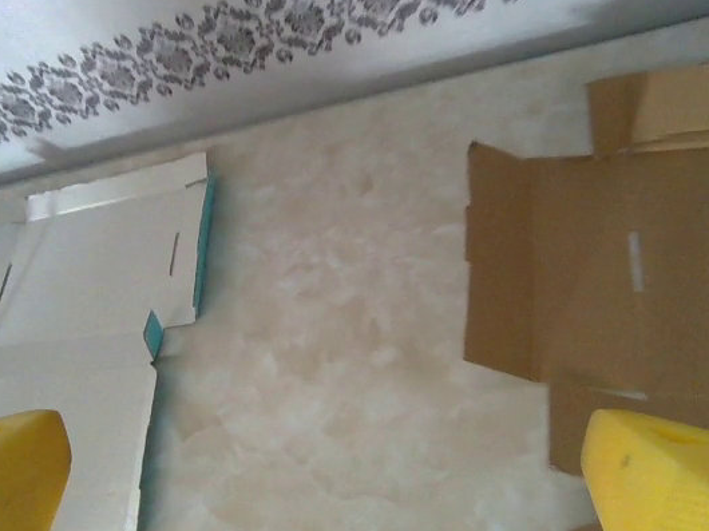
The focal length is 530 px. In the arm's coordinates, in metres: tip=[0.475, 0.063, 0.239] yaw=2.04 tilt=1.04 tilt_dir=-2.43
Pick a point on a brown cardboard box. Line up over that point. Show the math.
Brown cardboard box: at (693, 106)
Spot straight below the gripper: (488, 513)
Offset right in the picture ≈ 0.154 m
Offset up in the picture ≈ 0.204 m
Picture right, in the arm's axes = (cos(yaw), sin(yaw)) = (cos(2.04), sin(2.04)) = (-0.452, 0.892)
Picture up, in the arm's axes = (-sin(yaw), cos(yaw)) = (-0.892, -0.452)
Move = offset right × picture right + offset up × picture up = 0.154 × (-0.452, 0.892) + 0.204 × (-0.892, -0.452) = (-0.252, 0.045) m
Target = tip + move = (0.475, 0.063) + (-0.252, 0.045) = (0.223, 0.108) m
Distance to move = √((-0.252)² + 0.045²) = 0.256 m
Lined up to begin with (within 0.02 m)? 0.256 ≥ 0.02, so no
